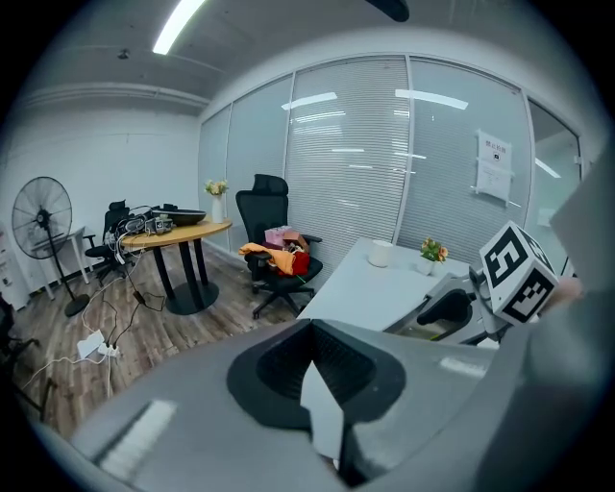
> distance camera the spot at column 362, row 139
I need it in inches. Round it. Answer in JSON.
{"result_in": 36}
> Estimate the distance between the camera and the spot at column 207, row 286. I need it in inches. Round it. Answer in JSON.
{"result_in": 52}
> How far into the scene is the spot at column 405, row 325, counting from the camera (inches)? Round it. Answer in JSON.
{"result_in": 10}
